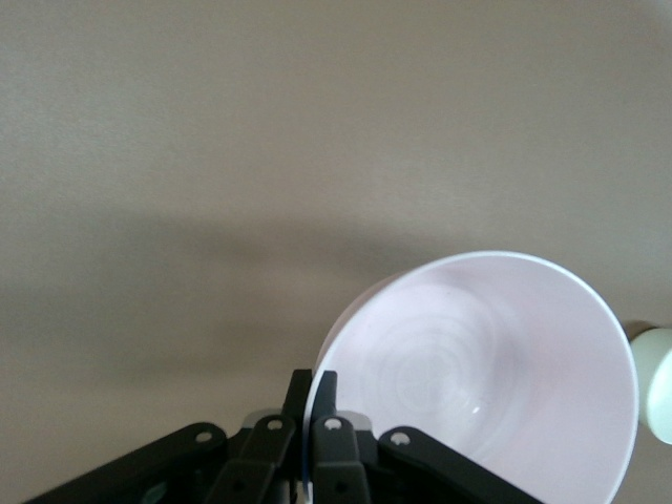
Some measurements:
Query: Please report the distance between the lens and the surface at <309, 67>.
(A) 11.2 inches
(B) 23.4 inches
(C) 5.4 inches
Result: (A) 11.2 inches
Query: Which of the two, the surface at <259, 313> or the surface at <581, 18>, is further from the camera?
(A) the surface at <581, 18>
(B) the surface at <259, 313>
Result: (A) the surface at <581, 18>
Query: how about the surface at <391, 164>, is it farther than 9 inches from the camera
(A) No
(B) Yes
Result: (B) Yes
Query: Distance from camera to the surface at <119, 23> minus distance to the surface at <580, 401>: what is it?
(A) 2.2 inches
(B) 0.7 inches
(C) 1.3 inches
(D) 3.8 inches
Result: (D) 3.8 inches
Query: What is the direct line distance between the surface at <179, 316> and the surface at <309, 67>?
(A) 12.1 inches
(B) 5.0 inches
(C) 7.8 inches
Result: (C) 7.8 inches
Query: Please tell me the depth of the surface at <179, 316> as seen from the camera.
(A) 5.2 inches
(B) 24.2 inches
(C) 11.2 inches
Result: (C) 11.2 inches
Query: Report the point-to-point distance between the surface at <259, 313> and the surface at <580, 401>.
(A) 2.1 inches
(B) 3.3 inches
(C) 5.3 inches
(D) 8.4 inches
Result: (D) 8.4 inches
